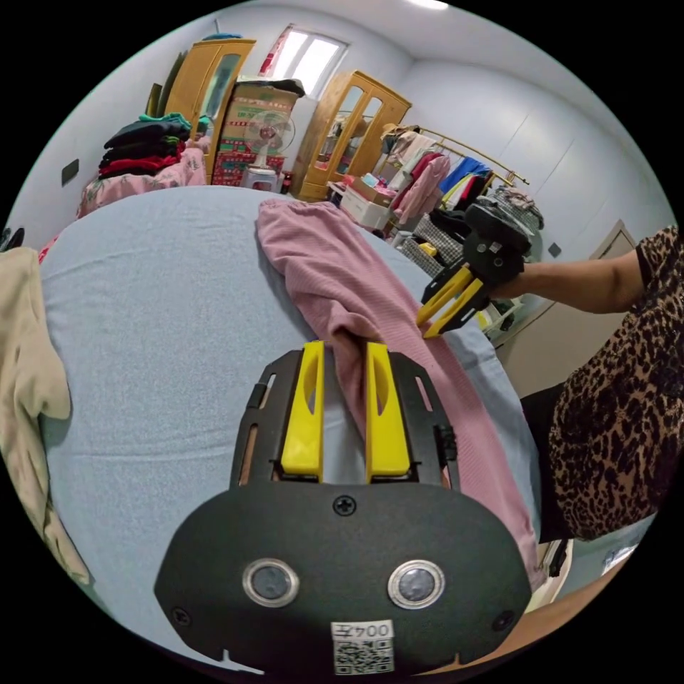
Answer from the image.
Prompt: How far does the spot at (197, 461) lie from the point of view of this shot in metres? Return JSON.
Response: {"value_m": 0.123}

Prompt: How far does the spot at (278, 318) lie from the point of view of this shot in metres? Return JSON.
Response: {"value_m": 0.237}

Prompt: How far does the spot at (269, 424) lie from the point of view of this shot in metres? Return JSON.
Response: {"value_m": 0.073}

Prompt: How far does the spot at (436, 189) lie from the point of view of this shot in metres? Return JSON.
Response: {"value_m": 1.586}

